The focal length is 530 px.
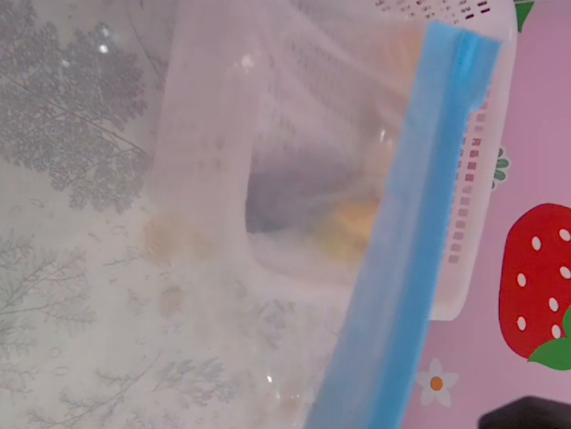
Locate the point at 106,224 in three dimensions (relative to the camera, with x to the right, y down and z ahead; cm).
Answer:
(-10.3, 0.8, 31.5)

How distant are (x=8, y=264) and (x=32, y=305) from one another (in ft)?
0.079

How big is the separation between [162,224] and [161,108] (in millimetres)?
65

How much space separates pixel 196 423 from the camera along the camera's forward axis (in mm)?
380

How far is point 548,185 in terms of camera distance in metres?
0.667

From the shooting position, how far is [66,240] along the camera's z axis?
0.296 meters

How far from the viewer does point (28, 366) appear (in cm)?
27.9

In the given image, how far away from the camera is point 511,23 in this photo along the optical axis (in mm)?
525

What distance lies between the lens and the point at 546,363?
62.2cm

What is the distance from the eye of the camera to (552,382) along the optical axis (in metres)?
0.613

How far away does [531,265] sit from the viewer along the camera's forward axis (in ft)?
2.160

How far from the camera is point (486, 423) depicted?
114 mm

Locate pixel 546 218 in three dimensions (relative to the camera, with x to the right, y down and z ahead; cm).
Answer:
(32.2, 1.0, 66.0)

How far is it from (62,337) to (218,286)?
0.122 metres

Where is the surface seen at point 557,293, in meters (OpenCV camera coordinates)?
(0.332, 0.093, 0.633)
